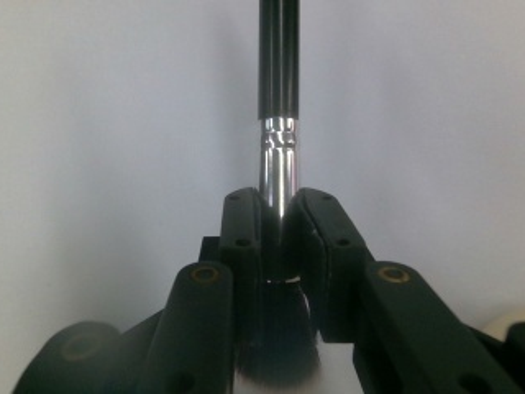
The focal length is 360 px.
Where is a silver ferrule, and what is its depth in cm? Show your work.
Pixel: (278, 184)
Edges: (278, 117), (278, 217)
Span in pixels = 217 - 117 = 100 px
Physical span ~ 2.5 cm
Distance = focal length * physical span / span in pixels = 360 * 2.5 / 100 = 9.0 cm
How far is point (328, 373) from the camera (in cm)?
12.6
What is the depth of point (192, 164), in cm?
16.0
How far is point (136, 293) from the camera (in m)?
0.15
